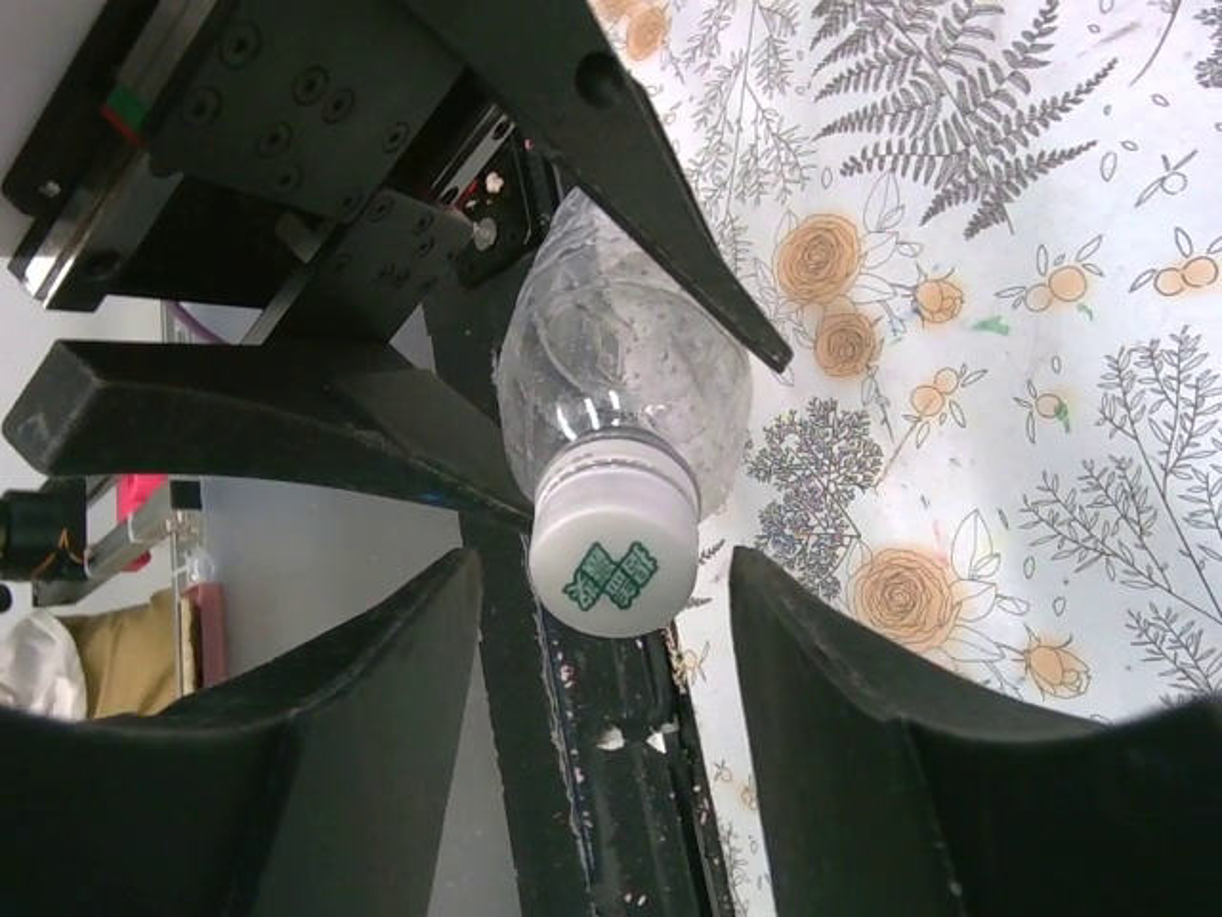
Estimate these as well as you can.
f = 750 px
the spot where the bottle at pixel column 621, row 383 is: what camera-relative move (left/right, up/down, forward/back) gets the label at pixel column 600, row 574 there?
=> Right: 0.4cm; up: 3.5cm; forward: 2.3cm
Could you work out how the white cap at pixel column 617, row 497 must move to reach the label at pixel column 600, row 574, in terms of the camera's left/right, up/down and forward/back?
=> Left: 0.3cm; down: 1.3cm; forward: 0.5cm
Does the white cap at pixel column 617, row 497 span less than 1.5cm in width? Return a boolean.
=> False
